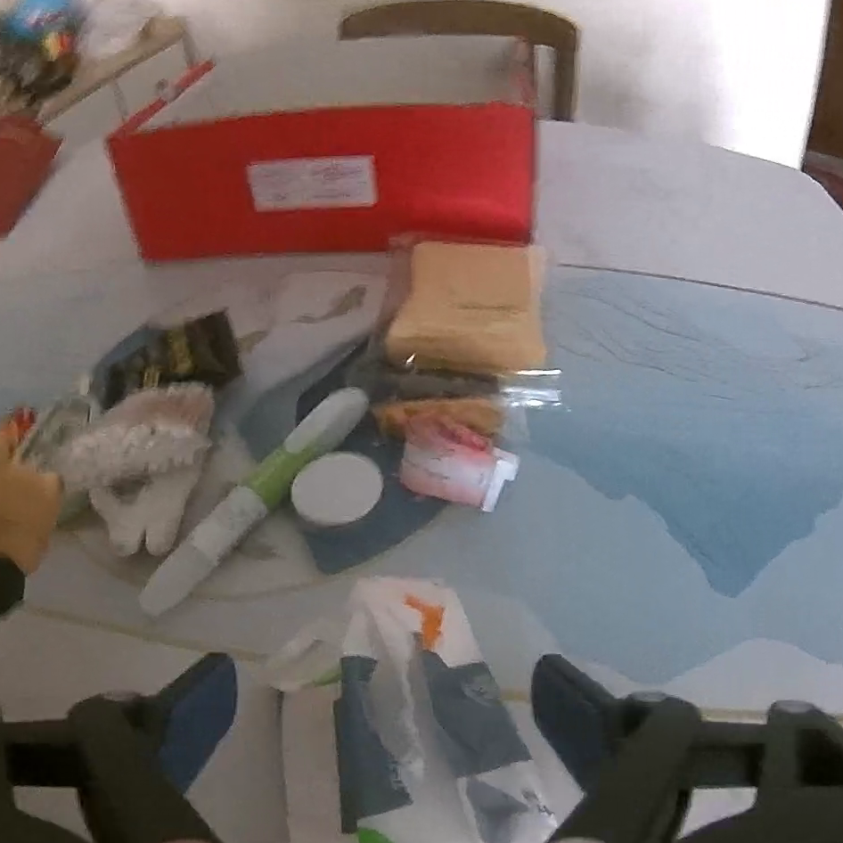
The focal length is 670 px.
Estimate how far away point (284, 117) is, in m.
0.339
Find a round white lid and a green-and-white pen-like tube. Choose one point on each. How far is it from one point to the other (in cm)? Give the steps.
Round white lid: at (338, 486), depth ≈ 28.1 cm
Green-and-white pen-like tube: at (338, 414), depth ≈ 30.0 cm
Offset in the image plane ≈ 3.4 cm
Depth offset = 30.0 - 28.1 = 1.9 cm
Distance = sqrt(offset in the image plane^2 + depth offset^2) = sqrt(3.4^2 + 1.9^2) = 3.9 cm
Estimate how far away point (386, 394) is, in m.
0.322
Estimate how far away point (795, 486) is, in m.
0.274
